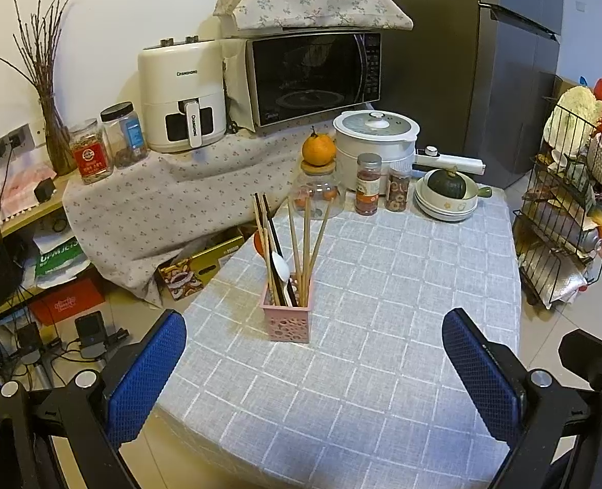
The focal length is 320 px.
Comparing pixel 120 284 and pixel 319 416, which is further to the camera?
pixel 120 284

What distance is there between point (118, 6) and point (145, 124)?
0.424m

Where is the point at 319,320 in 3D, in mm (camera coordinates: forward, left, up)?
(557, -33, -137)

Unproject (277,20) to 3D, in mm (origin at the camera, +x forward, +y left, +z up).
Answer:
(606, 63, 525)

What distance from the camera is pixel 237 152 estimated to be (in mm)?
850

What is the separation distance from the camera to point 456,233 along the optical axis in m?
0.706

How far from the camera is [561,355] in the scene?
0.096 metres

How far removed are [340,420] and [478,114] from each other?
37.40 inches

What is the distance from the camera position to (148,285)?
86.3 cm

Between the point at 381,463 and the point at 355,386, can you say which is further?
the point at 355,386

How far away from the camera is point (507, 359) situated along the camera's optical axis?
0.073 metres

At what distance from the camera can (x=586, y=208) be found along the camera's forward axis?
1.717ft

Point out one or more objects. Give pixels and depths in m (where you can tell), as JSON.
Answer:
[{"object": "grey checked tablecloth", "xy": [367, 352], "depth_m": 0.501}, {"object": "pink perforated holder", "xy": [289, 313], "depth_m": 0.472}, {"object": "white spoon", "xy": [280, 268], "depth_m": 0.475}, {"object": "air fryer", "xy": [183, 96], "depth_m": 0.692}, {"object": "squash", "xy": [446, 185], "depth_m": 0.701}, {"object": "wire rack", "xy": [567, 219]}]

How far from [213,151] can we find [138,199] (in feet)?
0.801

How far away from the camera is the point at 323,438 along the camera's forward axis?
39.3 cm

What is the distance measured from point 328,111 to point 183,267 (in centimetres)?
64.4

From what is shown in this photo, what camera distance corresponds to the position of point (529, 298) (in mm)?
822

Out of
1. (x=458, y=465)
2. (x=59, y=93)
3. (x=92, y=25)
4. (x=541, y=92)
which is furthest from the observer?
(x=541, y=92)
